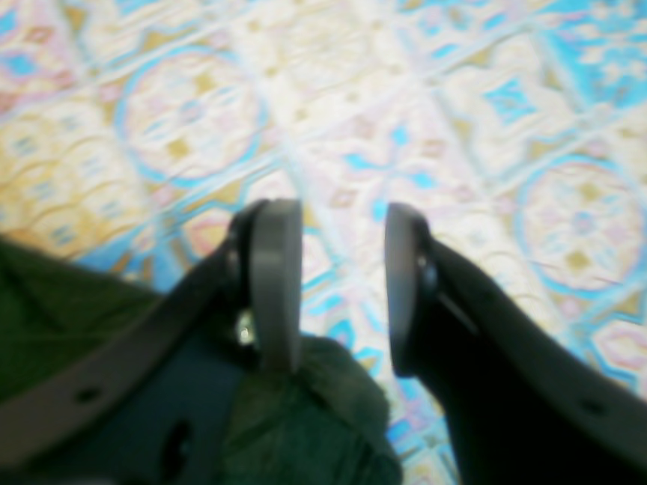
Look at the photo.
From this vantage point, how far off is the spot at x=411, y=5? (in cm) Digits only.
27
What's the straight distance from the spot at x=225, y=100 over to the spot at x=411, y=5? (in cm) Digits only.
14
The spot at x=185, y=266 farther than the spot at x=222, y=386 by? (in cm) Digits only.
15
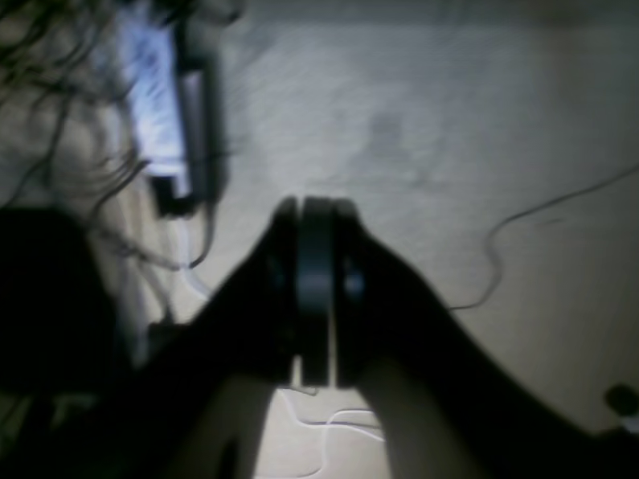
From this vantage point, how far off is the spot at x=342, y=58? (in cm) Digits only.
23
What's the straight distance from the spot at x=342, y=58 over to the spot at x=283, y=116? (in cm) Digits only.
4
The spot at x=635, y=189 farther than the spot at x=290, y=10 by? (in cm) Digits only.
5
